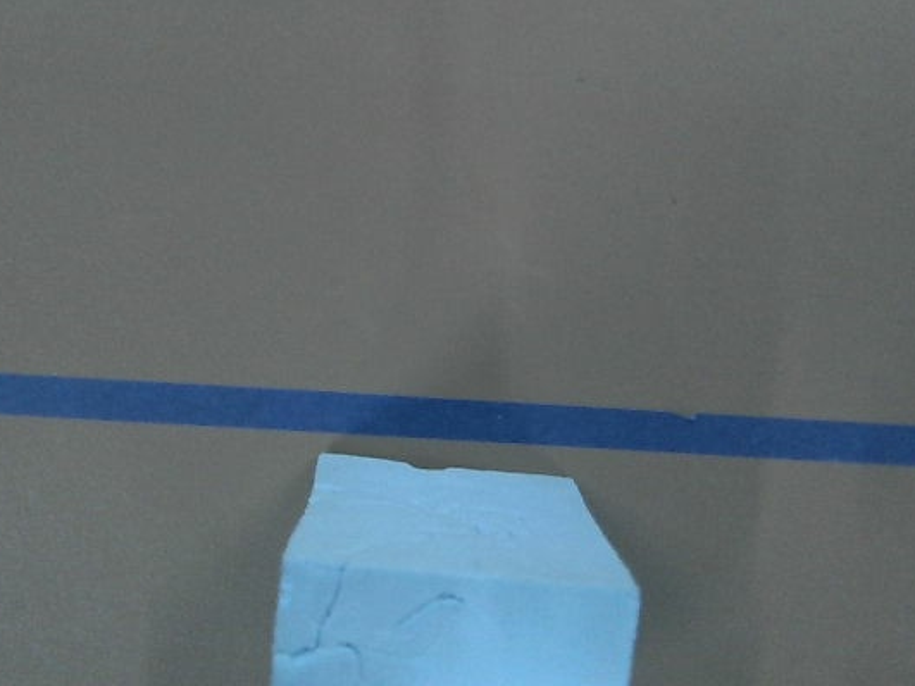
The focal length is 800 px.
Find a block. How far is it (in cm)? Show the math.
Pixel: (455, 574)
Edge pixels: (283, 570), (626, 570)
Apparent span = 626 − 283 = 343 px
Real span ≈ 6.0 cm
Depth = focal length × real span / apparent span = 800 × 6.0 / 343 = 14.0 cm
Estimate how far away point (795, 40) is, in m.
0.187
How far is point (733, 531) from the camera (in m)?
0.195
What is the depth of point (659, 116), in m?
0.188
